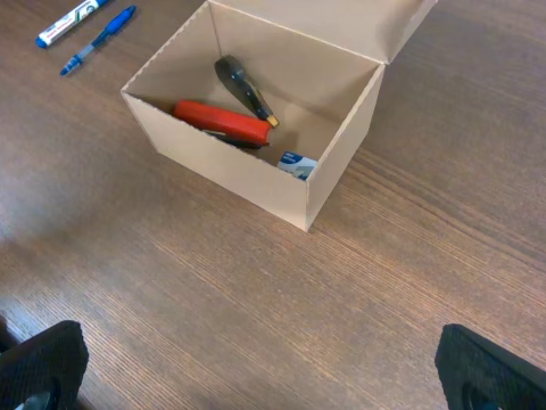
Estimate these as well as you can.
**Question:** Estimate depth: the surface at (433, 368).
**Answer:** 30.7 cm

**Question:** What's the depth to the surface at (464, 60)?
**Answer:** 43.6 cm

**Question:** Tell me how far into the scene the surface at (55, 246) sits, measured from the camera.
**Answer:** 37.7 cm

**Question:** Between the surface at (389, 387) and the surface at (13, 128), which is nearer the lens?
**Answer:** the surface at (389, 387)

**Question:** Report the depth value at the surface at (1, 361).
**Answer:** 6.8 cm

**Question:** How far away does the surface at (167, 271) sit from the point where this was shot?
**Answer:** 35.7 cm

